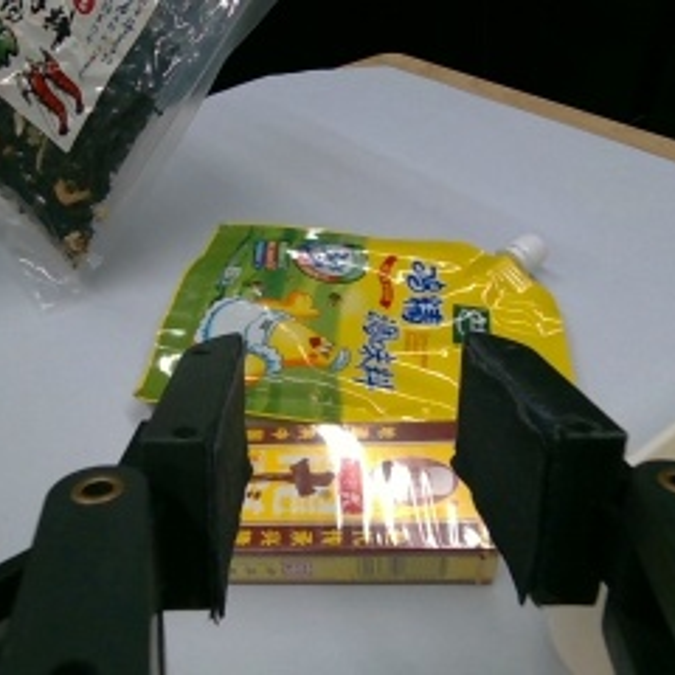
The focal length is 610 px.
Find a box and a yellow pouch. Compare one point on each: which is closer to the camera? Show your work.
Box: pixel (361, 516), depth ≈ 22.0 cm
Yellow pouch: pixel (352, 307), depth ≈ 32.4 cm
Comparison: 22.0 < 32.4
Closer to the camera: box
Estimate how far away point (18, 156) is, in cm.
36.6
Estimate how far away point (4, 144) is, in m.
0.365
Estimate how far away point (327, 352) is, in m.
0.298
